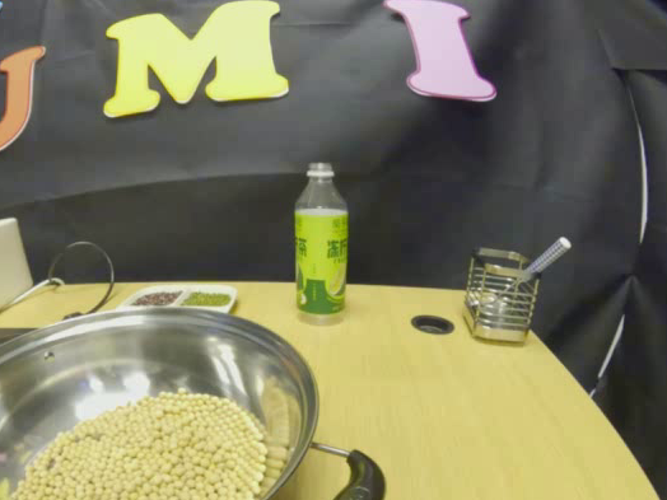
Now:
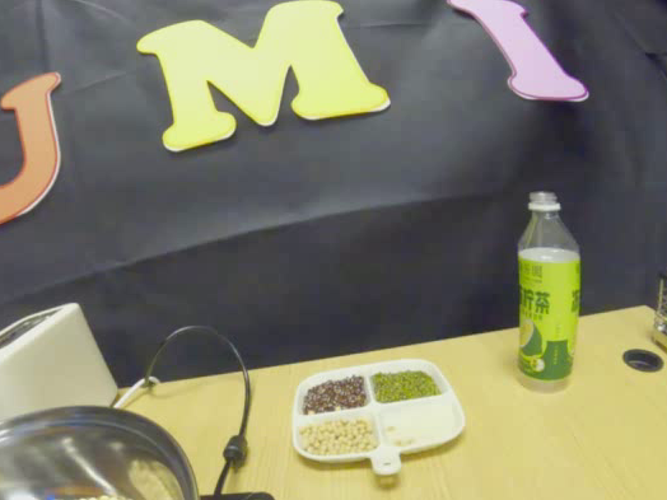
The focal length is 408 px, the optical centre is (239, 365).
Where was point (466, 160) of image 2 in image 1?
[342, 142]
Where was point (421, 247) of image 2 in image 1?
[284, 209]
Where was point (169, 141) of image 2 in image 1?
[108, 109]
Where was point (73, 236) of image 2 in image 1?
[29, 172]
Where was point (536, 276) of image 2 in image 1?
[299, 226]
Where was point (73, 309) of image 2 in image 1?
[10, 222]
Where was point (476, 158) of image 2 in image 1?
[353, 141]
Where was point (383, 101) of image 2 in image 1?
[283, 89]
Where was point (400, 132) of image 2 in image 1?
[291, 116]
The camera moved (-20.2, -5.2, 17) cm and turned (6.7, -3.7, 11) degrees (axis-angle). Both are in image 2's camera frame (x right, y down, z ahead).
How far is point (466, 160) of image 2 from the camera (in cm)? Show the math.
Same point in image 1: (342, 142)
Lens distortion: too large to triangulate
Estimated depth ≈ 47.4 cm
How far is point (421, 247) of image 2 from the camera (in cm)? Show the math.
Same point in image 1: (284, 209)
Lens distortion: too large to triangulate
Estimated depth ≈ 54.8 cm
